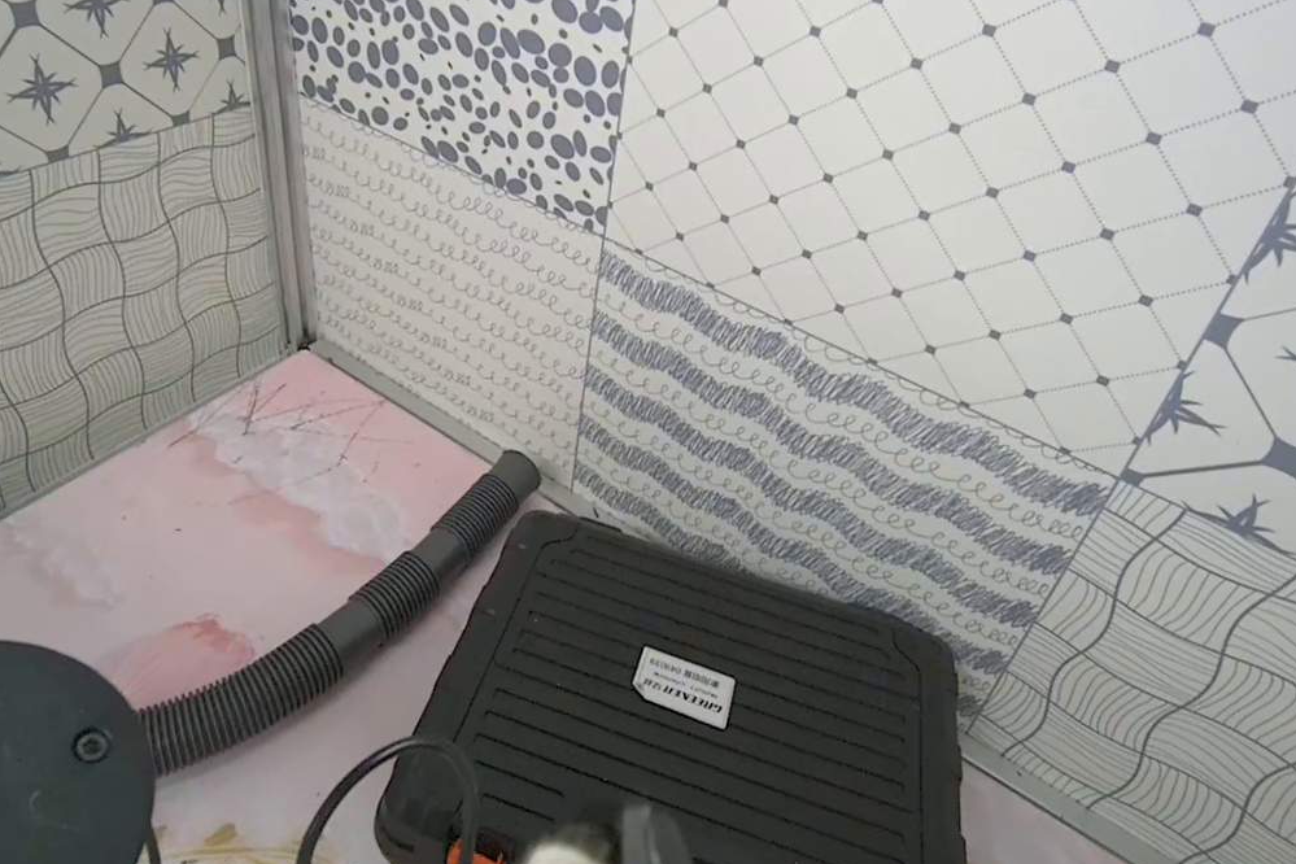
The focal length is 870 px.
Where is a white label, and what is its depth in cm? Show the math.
Position in the image: (675, 681)
Opposite edges: (637, 670), (731, 705)
Size in the image = sqrt((731 - 637)^2 + (705 - 670)^2) = 100 px
True size: about 7.0 cm
Distance = focal length * true size / size in the image = 870 * 7.0 / 100 = 60.9 cm
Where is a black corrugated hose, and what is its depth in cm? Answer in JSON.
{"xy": [208, 720], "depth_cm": 60.3}
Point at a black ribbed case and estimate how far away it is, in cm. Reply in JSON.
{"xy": [804, 795], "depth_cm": 57.6}
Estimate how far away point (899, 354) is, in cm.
62.6
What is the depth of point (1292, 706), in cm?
57.1
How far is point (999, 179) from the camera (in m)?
0.540
